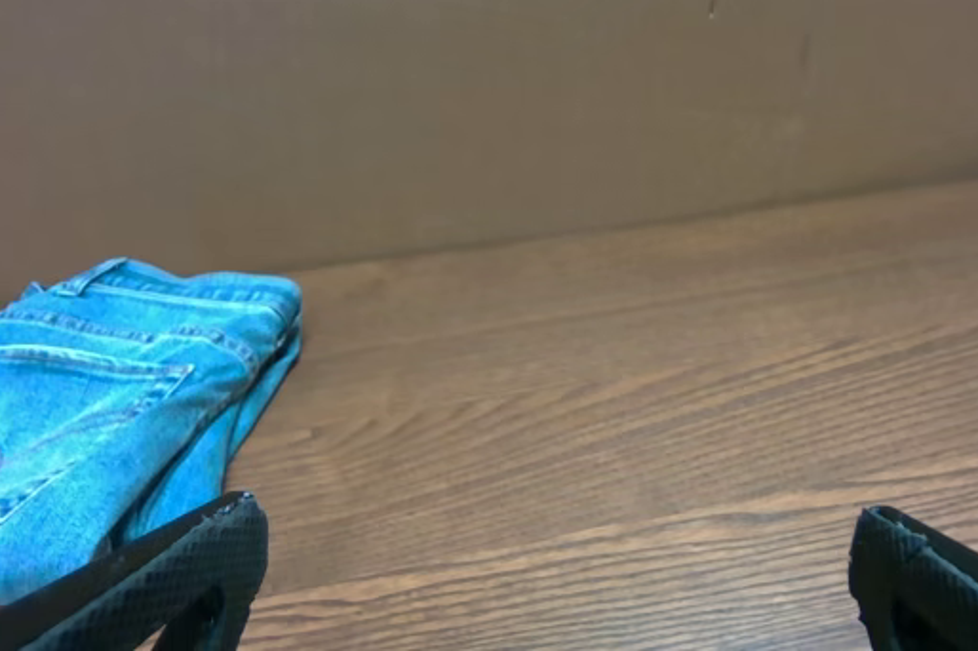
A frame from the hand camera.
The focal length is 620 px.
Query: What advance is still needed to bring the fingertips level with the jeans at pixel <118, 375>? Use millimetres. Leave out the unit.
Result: 231
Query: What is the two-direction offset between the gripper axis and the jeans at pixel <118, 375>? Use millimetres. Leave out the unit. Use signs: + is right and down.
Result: (-258, 119)
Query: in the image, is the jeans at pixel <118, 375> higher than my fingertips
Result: yes
